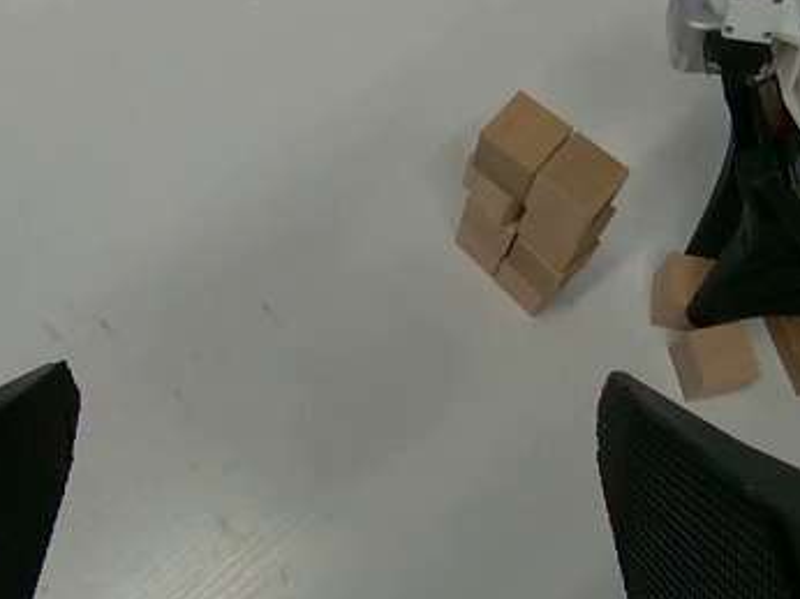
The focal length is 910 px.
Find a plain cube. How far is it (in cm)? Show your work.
Position in the image: (717, 364)
Edge pixels: (675, 371), (753, 351)
Apparent size = √((753 - 675)² + (371 - 351)²) = 81 px
True size ≈ 4.0 cm
Distance from the camera = focal length · true size / apparent size = 910 · 4.0 / 81 = 44.9 cm
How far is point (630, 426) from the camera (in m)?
0.130
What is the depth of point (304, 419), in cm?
46.4
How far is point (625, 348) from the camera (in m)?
0.483
